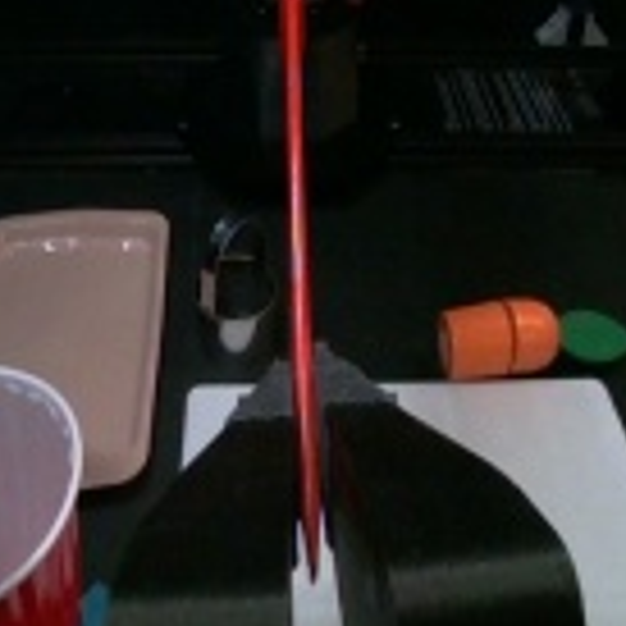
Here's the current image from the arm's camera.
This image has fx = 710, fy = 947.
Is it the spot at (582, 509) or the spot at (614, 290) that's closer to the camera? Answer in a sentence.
I'd say the spot at (582, 509).
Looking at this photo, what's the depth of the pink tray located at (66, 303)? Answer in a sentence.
Its depth is about 19.6 inches.
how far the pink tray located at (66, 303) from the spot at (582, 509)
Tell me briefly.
~13.9 inches
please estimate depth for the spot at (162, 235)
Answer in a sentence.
I'd estimate 21.1 inches.
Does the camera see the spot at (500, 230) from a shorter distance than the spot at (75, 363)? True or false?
False
